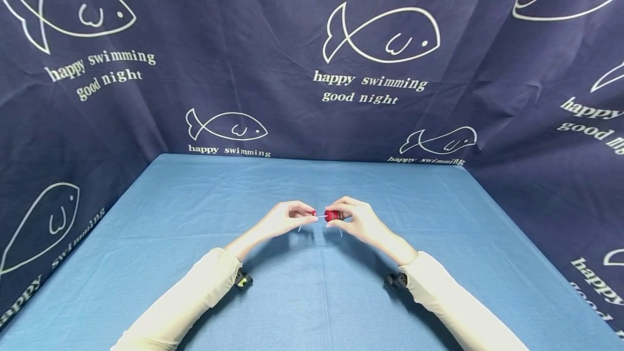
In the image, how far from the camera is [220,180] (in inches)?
25.37

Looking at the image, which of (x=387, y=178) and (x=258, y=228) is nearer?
(x=258, y=228)

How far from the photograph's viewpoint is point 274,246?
49.1cm

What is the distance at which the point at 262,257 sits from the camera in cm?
47.3

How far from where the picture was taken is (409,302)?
1.365ft

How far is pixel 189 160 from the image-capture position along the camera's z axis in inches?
27.99

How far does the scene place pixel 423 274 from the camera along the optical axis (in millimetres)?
345

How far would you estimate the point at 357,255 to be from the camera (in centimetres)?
48.6

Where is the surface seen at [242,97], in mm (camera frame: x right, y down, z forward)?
(-165, -224, 591)

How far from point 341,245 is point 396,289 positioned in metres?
0.14

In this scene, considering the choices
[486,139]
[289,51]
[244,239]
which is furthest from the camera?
[486,139]

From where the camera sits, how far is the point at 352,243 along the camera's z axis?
50.6 centimetres

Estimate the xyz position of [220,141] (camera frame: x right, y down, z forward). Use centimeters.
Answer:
(-26.6, -11.4, 70.7)

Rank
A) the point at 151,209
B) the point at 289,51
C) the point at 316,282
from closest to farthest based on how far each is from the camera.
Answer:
the point at 316,282 < the point at 289,51 < the point at 151,209

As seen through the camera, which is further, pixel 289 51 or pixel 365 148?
pixel 365 148

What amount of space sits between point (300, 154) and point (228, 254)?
1.376 feet

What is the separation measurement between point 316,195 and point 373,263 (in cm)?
23.0

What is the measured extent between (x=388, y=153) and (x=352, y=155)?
0.11m

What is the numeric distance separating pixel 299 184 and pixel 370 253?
27.0 cm

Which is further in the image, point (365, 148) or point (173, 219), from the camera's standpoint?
point (365, 148)

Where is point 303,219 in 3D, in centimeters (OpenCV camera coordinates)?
(-0.7, 9.6, 44.2)

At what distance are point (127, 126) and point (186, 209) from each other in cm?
30.2

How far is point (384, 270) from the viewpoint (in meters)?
0.46
